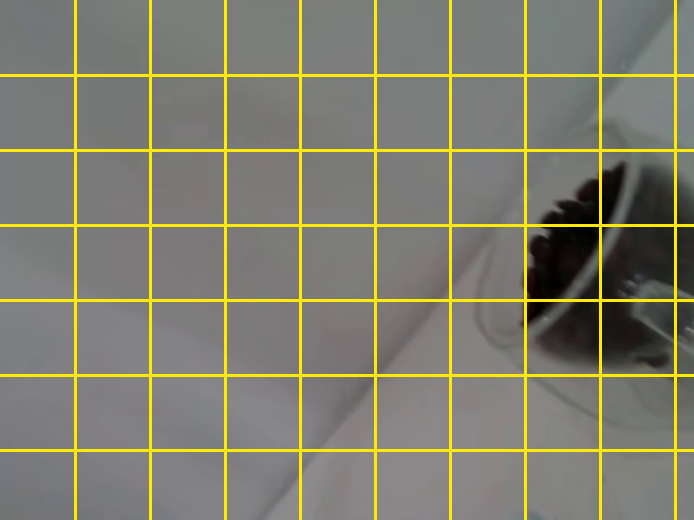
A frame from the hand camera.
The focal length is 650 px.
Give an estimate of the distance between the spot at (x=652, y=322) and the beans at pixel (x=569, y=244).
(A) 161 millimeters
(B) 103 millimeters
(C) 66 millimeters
(C) 66 millimeters
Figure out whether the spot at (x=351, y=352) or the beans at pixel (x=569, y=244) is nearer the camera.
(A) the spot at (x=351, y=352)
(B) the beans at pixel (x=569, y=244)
(B) the beans at pixel (x=569, y=244)
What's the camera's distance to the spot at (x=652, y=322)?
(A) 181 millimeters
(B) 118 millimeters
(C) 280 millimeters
(A) 181 millimeters
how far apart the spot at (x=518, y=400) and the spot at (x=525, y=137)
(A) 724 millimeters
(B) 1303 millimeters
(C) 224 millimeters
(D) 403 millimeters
(C) 224 millimeters
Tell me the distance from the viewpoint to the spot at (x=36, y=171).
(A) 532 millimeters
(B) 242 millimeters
(A) 532 millimeters
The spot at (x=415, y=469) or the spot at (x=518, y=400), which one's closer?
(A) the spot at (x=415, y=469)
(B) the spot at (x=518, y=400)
(B) the spot at (x=518, y=400)
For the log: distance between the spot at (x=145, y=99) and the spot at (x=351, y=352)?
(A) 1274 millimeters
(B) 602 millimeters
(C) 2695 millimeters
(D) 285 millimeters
(D) 285 millimeters
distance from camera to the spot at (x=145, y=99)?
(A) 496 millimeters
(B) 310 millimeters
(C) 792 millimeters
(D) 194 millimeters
(A) 496 millimeters
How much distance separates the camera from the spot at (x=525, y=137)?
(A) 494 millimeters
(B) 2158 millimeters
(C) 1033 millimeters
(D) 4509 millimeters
(A) 494 millimeters
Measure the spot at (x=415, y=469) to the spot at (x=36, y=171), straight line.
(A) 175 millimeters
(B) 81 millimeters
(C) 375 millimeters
(C) 375 millimeters
